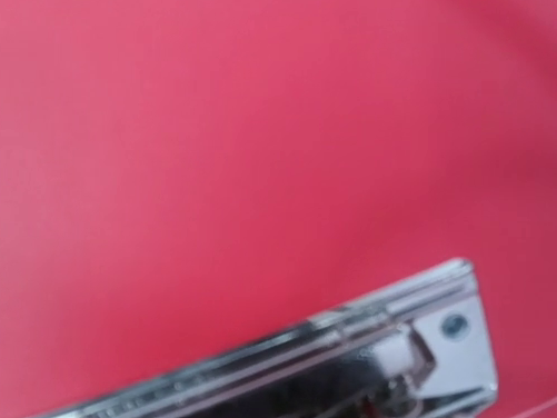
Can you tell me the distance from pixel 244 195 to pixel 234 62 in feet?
0.076

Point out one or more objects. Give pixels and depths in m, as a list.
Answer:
- metal clip (246, 398): 0.094 m

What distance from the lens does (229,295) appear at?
0.100 metres

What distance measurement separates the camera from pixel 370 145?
0.326 ft

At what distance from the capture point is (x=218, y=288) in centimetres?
9.9

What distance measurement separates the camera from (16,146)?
0.096m

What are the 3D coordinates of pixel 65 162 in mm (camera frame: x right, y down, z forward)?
(-38, -8, 96)

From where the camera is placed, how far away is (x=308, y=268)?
0.100 meters

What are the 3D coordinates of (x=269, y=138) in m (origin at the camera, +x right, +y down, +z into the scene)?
(-0.002, -0.012, 0.098)

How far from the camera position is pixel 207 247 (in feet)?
0.324

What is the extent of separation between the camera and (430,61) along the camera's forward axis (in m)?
0.099

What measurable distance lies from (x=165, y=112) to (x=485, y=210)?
60 millimetres

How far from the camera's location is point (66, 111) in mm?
95

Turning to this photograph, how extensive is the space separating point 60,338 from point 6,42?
5.4cm

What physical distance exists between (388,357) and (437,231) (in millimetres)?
24
